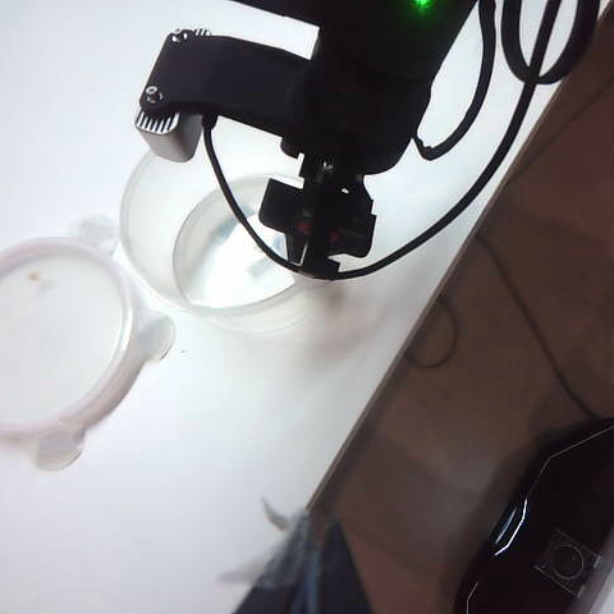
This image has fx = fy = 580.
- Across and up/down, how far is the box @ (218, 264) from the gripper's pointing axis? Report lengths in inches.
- The gripper should go 5in to the left and 4in down.
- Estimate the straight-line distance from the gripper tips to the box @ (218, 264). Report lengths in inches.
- Around 16in, I'd say.
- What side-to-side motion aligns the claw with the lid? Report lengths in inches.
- It comes to 10in to the left.
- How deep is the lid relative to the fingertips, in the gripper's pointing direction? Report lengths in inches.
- Roughly 12in.
